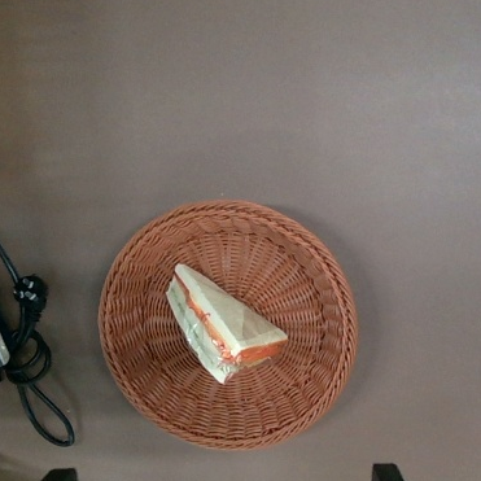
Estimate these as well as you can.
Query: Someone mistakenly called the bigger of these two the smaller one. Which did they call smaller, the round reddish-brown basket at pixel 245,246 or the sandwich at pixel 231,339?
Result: the round reddish-brown basket
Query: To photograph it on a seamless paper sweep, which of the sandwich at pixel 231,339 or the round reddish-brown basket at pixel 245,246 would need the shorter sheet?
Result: the sandwich
